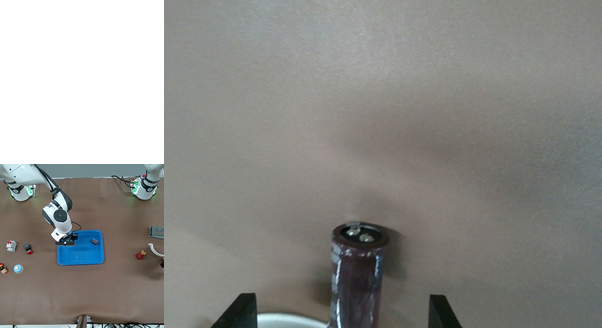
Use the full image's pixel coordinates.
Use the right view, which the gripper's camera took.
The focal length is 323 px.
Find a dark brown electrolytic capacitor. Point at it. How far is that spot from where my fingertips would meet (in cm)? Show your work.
Where the fingertips would meet: pixel (342, 314), depth ≈ 16.4 cm
Dark brown electrolytic capacitor: pixel (358, 285), depth ≈ 16.0 cm
Ahead = object depth − fingertip depth = 16.0 − 16.4 = -0.4 cm
Right of the fingertips ≈ 0.8 cm
Down from the fingertips ≈ -1.6 cm
Total distance = √(ahead² + right² + down²) = √((-0.4)² + 0.8² + (-1.6)²) = 1.8 cm
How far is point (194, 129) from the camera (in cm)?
17.9
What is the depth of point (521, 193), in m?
0.155
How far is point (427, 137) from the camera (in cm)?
15.6
